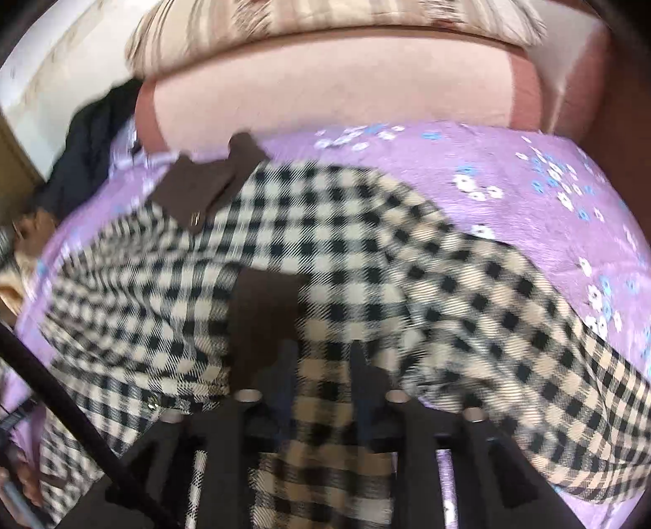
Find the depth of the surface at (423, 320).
Roughly 0.161 meters
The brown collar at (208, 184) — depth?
Roughly 0.274 meters
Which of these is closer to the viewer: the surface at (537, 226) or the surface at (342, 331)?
The surface at (342, 331)
